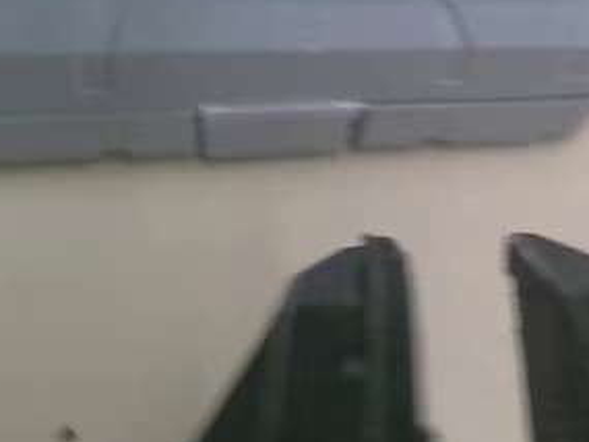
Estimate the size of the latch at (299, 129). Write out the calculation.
True size ~ 3.6 cm
Opposite edges: (199, 133), (354, 128)
Apparent size = sqrt((354 - 199)**2 + (133 - 128)**2) = 155 px
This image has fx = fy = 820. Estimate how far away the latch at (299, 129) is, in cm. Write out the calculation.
Depth = focal length * true size / apparent size = 820 * 3.6 / 155 = 19.0 cm
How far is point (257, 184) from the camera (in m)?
0.191
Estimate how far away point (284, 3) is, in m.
0.181
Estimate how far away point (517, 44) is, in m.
0.187
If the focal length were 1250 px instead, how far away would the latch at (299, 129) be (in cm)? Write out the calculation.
Depth = focal length * true size / apparent size = 1250 * 3.6 / 155 = 29.0 cm
